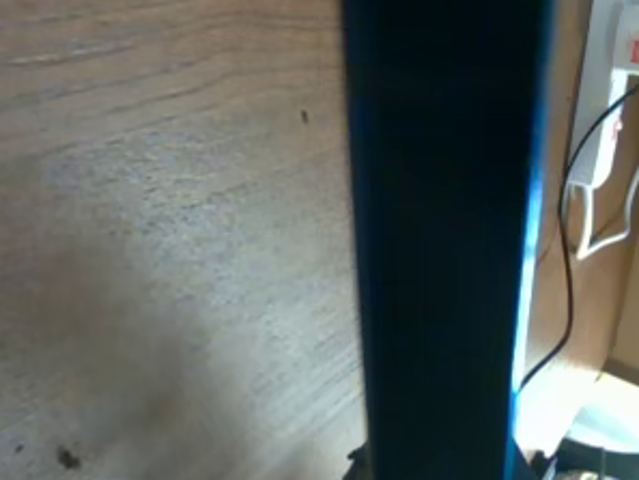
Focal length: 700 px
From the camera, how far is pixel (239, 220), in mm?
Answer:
249 mm
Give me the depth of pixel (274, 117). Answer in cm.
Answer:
24.8 cm
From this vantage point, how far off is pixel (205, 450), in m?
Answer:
0.269 m
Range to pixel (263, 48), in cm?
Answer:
23.4 cm
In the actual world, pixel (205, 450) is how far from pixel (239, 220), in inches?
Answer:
3.4 in
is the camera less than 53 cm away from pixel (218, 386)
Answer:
Yes
